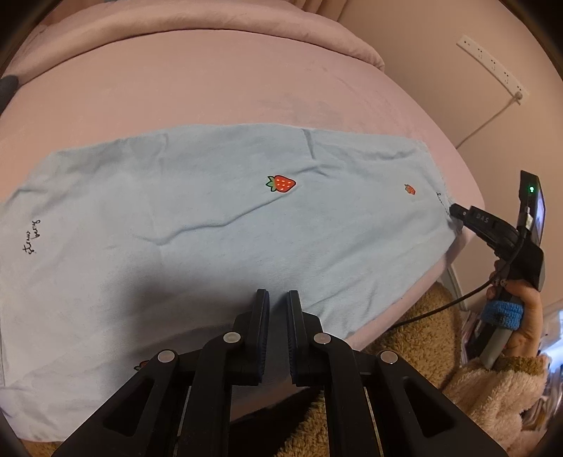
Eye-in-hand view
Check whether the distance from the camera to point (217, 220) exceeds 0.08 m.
yes
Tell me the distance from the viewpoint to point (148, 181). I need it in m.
0.114 m
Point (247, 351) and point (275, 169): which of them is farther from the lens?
point (275, 169)
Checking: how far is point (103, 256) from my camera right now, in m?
0.089 m
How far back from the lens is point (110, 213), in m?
0.098 m
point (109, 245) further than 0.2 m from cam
no
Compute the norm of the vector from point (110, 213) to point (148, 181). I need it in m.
0.031 m
